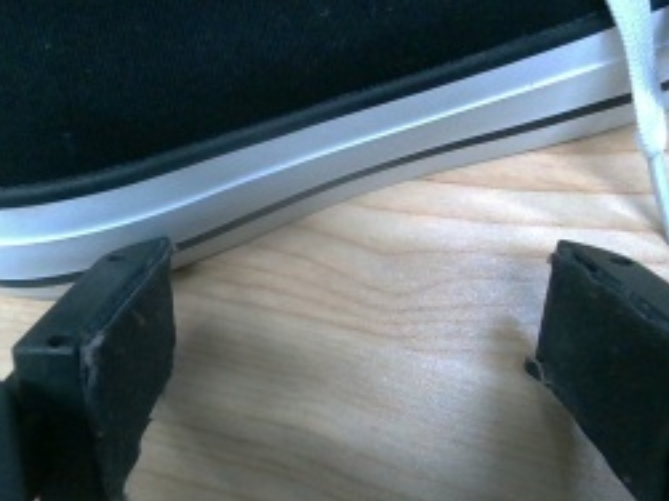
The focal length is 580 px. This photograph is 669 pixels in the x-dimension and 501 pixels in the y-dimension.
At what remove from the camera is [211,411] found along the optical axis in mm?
101

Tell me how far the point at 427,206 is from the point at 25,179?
7.7cm

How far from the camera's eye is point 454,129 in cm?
11.2

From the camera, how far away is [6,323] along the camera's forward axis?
10.6cm

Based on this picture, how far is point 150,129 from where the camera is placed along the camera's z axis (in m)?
0.087

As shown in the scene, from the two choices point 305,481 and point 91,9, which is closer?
point 91,9

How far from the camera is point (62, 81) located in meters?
0.077

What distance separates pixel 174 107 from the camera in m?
0.086

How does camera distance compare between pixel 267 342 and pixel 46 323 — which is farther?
pixel 267 342

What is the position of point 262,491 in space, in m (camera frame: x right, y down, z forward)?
(-0.012, 0.040, 0.095)

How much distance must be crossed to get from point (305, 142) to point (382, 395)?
1.84 inches

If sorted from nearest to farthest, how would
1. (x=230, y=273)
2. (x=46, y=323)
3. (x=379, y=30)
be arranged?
(x=46, y=323) < (x=379, y=30) < (x=230, y=273)

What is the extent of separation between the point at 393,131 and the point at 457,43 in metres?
0.018

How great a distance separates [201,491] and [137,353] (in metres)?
0.034

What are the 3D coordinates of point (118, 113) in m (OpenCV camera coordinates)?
(-0.031, -0.020, 0.083)

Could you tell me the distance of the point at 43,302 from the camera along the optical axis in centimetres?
10.8

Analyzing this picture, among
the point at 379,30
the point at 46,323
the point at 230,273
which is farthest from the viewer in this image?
the point at 230,273

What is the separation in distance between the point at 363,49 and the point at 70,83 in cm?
4.4

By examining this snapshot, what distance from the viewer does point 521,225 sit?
0.404ft

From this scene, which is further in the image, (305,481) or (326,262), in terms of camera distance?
(326,262)

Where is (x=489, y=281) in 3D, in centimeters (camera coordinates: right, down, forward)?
(3.0, 0.6, 11.6)

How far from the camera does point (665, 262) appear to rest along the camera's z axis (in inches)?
4.75
